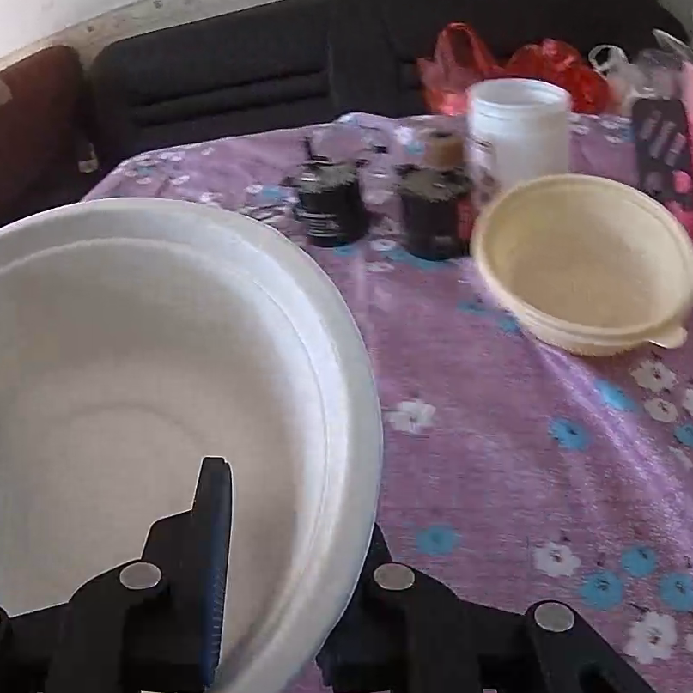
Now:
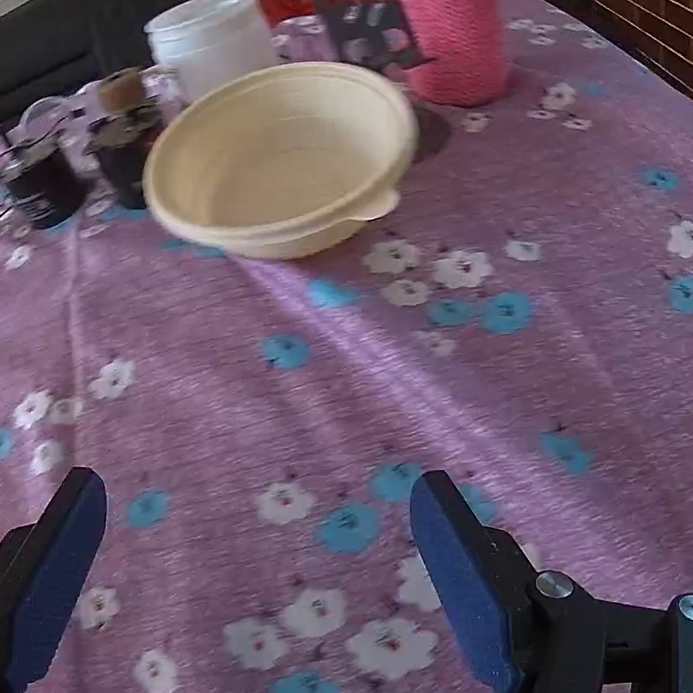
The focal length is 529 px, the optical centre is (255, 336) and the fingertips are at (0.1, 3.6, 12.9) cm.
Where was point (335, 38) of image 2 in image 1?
[640, 168]
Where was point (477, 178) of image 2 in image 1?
out of view
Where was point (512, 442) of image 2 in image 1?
out of view
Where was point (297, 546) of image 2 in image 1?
[561, 596]
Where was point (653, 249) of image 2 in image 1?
out of view
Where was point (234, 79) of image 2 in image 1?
[552, 174]
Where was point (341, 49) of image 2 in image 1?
[642, 179]
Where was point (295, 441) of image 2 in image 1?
[570, 512]
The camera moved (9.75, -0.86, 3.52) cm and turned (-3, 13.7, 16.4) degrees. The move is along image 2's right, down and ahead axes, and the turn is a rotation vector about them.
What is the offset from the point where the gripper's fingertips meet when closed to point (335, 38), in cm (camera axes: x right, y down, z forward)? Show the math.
In image 1: (640, 168)
Lens distortion: too large to triangulate
Estimated depth ≈ 28.1 cm
Right of the camera ≈ 4.8 cm
Down from the camera ≈ -18.1 cm
Offset = (right, down, depth) − fingertips = (4.8, -18.1, 28.1) − (0.1, 3.6, 12.9) = (4.7, -21.7, 15.2) cm
Between the fingers? no
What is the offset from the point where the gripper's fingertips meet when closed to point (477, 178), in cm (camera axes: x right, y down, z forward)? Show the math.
In image 1: out of view, so can't triangulate
Estimated depth ≈ 27.7 cm
Right of the camera ≈ 12.8 cm
Down from the camera ≈ -9.2 cm
Offset = (right, down, depth) − fingertips = (12.8, -9.2, 27.7) − (0.1, 3.6, 12.9) = (12.7, -12.8, 14.8) cm
Between the fingers? no
